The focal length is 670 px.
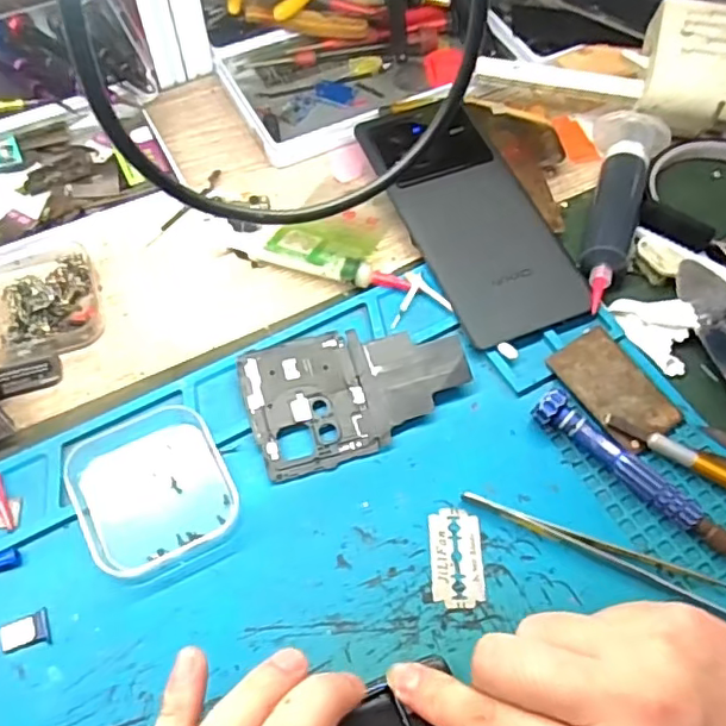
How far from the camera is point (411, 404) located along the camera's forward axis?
316 mm

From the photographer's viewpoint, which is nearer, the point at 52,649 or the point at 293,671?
the point at 293,671

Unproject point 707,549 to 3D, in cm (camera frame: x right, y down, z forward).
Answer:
(14.9, 8.1, 28.9)

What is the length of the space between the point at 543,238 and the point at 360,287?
0.341ft

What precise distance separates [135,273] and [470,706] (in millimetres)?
272

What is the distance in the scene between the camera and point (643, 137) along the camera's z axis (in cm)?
40.3

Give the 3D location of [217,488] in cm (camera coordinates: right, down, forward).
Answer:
(-6.5, 5.6, 29.6)

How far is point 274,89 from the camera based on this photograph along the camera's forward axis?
1.450 ft

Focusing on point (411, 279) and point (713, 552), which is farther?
point (411, 279)

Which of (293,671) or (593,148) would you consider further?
(593,148)

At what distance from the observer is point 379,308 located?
0.35 meters

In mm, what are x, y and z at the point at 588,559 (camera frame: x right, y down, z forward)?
(97, 85, 286)

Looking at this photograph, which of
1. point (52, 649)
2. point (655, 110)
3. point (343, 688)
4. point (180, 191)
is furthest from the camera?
point (655, 110)

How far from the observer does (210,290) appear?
363mm

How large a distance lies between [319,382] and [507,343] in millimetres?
96

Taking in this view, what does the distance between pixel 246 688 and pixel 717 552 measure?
0.674 ft

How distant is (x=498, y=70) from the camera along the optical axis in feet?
1.36

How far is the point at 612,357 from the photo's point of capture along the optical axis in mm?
333

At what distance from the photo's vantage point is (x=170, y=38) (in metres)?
0.41

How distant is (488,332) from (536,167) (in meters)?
0.12

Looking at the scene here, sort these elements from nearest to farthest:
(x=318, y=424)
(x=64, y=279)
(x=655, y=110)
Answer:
(x=318, y=424) → (x=64, y=279) → (x=655, y=110)

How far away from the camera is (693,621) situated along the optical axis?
220 mm
